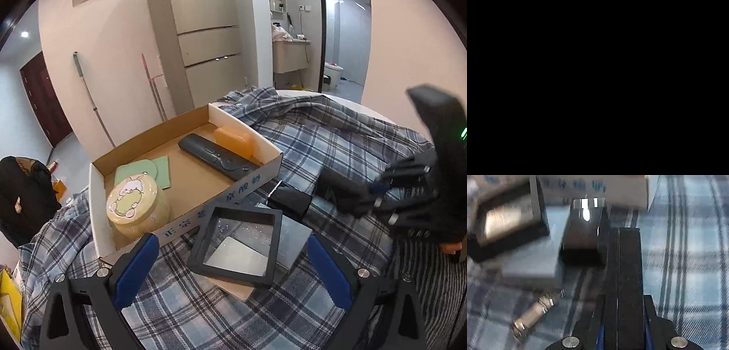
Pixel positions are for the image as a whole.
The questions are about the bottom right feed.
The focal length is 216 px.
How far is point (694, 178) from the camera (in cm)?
20.8
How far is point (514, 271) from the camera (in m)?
0.144
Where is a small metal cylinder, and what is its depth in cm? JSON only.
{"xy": [534, 316], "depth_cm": 13.6}
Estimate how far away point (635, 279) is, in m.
0.107
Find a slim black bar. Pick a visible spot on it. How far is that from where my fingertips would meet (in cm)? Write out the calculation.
Where the fingertips would meet: pixel (622, 305), depth: about 12.9 cm
Slim black bar: pixel (623, 285), depth: about 10.5 cm
Forward = object depth - fingertip depth = 10.5 - 12.9 = -2.4 cm
Right of the fingertips: about 0.0 cm
Down from the fingertips: about -1.7 cm
Total distance = sqrt(forward^2 + right^2 + down^2) = sqrt((-2.4)^2 + 0.0^2 + (-1.7)^2) = 2.9 cm
